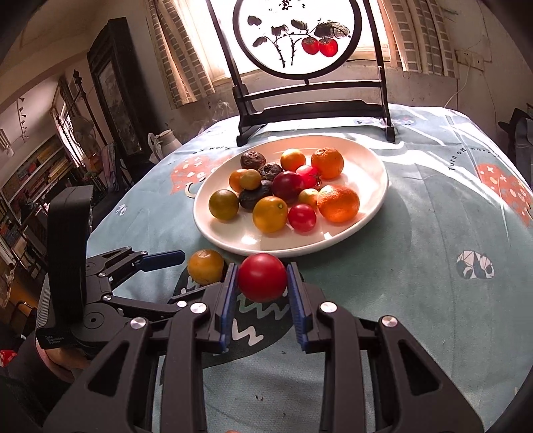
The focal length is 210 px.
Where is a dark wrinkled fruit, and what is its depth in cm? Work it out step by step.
Pixel: (249, 199)
Edge pixels: (240, 205), (271, 181)
Span in the image = √((271 - 240)² + (205 - 181)²) = 39 px
Real span ≈ 4.8 cm
Distance from the camera = focal length · real span / span in the image = 210 · 4.8 / 39 = 25.8 cm
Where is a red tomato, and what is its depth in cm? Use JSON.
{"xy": [262, 277], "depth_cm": 10.9}
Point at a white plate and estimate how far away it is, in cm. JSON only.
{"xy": [363, 173], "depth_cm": 25.0}
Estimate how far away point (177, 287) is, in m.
0.212
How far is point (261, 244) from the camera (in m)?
0.216
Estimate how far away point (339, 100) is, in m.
0.378
